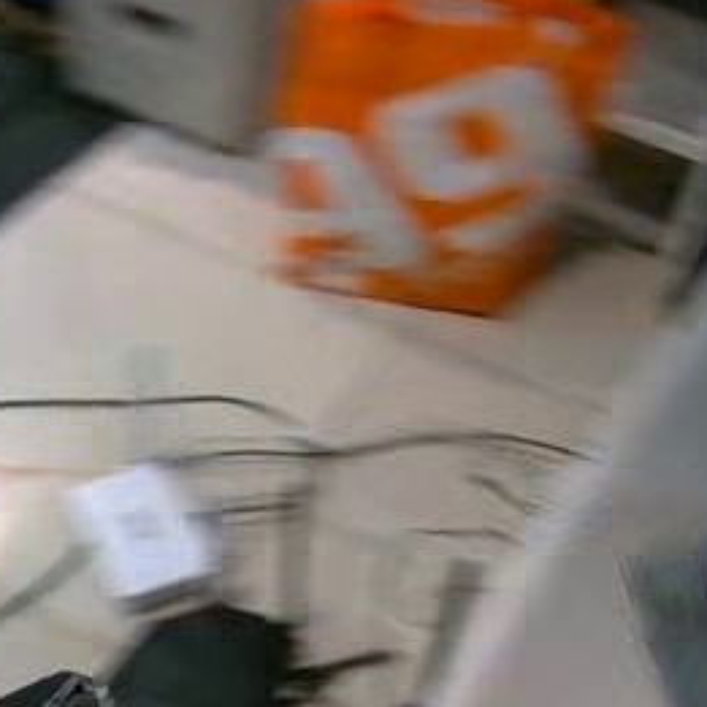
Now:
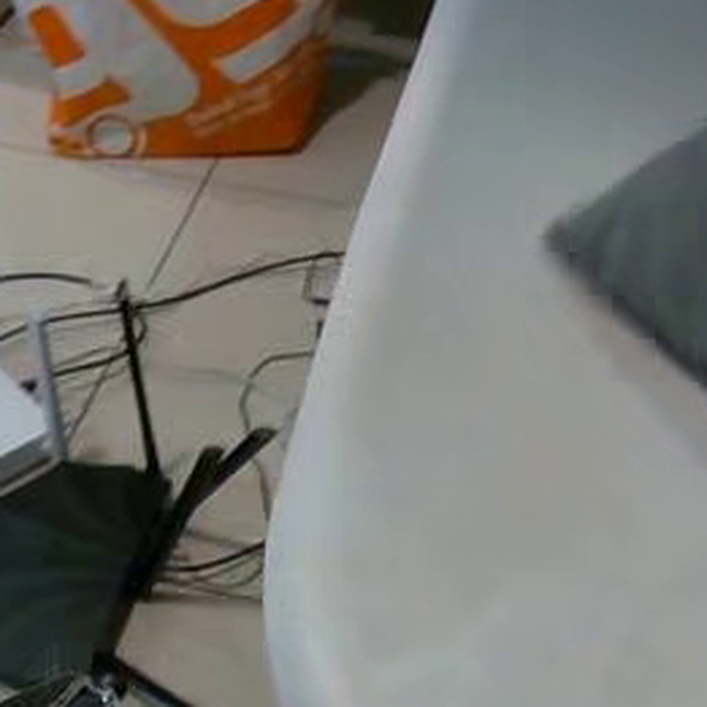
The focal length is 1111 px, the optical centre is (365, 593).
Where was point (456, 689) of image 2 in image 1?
out of view
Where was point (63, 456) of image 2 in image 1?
[221, 595]
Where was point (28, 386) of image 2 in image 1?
[205, 516]
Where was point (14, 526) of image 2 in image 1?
[158, 653]
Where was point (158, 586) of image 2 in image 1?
out of view
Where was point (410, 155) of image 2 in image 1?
[552, 553]
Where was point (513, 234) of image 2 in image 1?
[627, 644]
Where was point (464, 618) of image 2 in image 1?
out of view
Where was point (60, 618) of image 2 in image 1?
out of view
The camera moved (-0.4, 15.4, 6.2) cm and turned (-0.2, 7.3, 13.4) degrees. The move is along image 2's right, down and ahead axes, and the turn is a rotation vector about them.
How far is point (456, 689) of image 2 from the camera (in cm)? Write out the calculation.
Match in image 1: out of view, so can't triangulate
Depth by eye ≈ 37.6 cm
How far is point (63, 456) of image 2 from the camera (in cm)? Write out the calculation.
Match in image 1: (221, 595)
Lens distortion: small
With the camera's turn undone = (221, 595) rotated by (0.2, -7.3, -13.4) degrees = (79, 642)
Shift in y = 642 - 456 = 186 px
Pixels from centre = 642 - 593 = 49 px
Depth = (focal length · move down - pixels from centre · move ahead) / shift = (1111 · 15.4 - 49 · 6.2) / 186 = (17109.4 - 303.8) / 186 = 16805.6 / 186 = 90.4 cm
